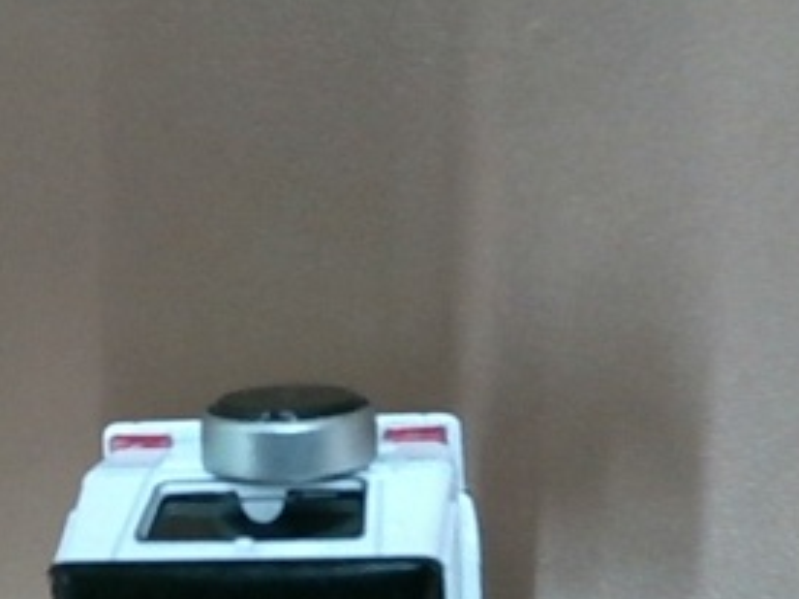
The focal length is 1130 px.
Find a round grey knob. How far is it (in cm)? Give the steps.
Pixel: (283, 434)
Edges: (201, 434), (376, 434)
Size in pixels = 376 - 201 = 175 px
Actual size ~ 2.1 cm
Depth = focal length * actual size / size in pixels = 1130 * 2.1 / 175 = 13.6 cm
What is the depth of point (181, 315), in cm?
16.8
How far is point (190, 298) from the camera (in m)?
0.167
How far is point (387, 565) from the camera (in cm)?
12.0
